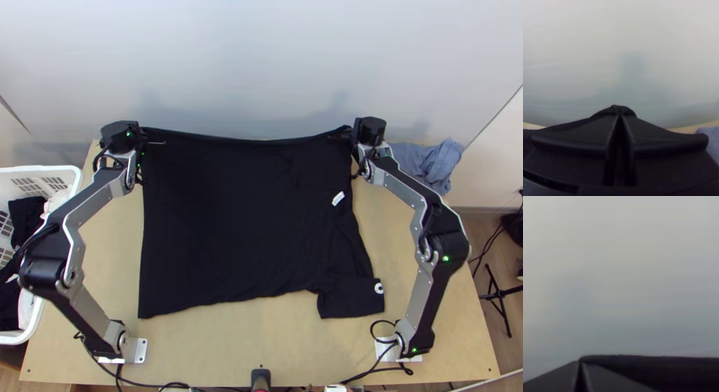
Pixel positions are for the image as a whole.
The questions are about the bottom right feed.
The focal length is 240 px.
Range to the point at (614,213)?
approx. 303 mm
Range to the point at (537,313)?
approx. 373 mm
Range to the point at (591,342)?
approx. 403 mm
